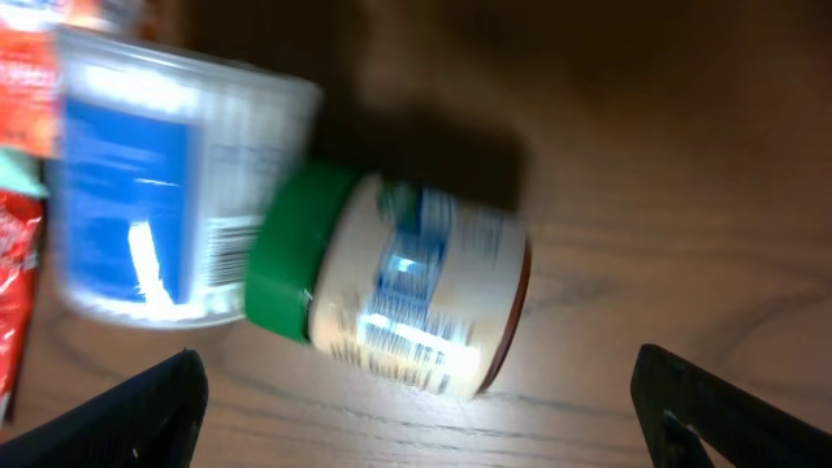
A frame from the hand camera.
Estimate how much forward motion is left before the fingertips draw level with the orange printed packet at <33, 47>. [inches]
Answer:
I'd say 4.0 inches.
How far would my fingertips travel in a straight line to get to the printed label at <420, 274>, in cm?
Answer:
About 3.4 centimeters from the printed label at <420, 274>.
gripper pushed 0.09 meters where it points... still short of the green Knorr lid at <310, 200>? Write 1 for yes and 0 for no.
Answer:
0
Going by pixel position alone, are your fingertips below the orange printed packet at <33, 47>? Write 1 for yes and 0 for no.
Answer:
1.
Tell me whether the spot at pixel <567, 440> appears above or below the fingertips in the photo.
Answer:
In the photo, the spot at pixel <567, 440> is below the fingertips.
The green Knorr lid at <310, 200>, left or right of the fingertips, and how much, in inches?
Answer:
From here, 1.2 inches to the left.
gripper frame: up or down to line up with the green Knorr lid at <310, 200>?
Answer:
Move up.
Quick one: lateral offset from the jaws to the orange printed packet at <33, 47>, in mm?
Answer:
About 145 millimeters to the left, I think.
